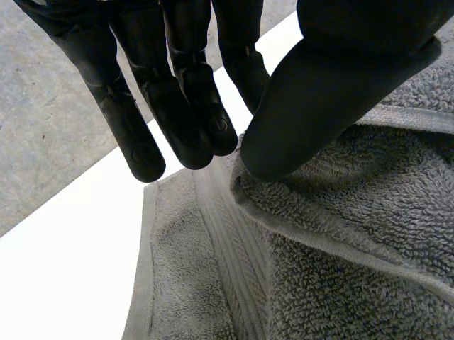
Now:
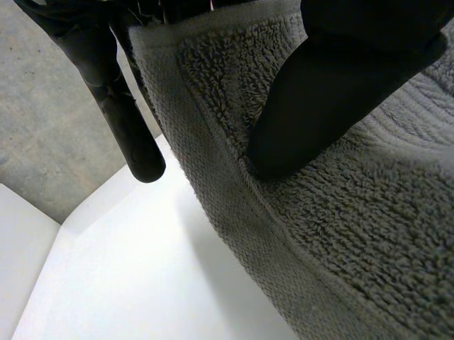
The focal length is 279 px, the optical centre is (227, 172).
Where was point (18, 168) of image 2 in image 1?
out of view
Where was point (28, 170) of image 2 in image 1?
out of view
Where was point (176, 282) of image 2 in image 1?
out of view
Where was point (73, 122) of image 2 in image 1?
out of view
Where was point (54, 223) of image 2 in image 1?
out of view
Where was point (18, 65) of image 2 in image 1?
out of view
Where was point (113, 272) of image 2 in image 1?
out of view
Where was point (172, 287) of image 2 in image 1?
out of view
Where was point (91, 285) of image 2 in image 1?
out of view
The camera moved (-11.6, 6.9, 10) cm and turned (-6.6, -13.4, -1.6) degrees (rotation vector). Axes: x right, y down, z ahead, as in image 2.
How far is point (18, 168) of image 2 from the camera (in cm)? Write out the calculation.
In image 1: out of view, so can't triangulate
Depth by eye ≈ 47.2 cm
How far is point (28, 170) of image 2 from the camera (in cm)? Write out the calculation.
In image 1: out of view, so can't triangulate
Depth by eye ≈ 47.7 cm
